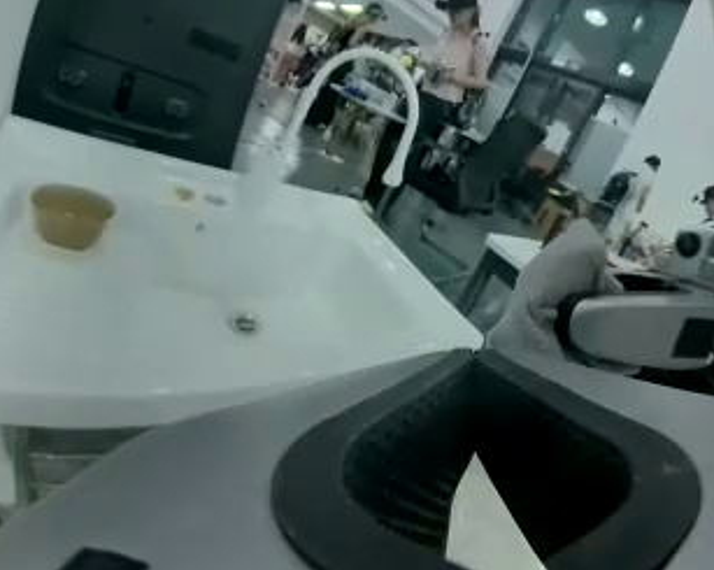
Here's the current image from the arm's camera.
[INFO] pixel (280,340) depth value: 26.1 in
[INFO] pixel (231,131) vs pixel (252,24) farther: pixel (231,131)
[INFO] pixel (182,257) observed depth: 24.0 in
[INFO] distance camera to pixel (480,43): 71.0 in
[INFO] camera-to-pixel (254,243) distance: 26.2 in
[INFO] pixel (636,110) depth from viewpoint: 128.4 in
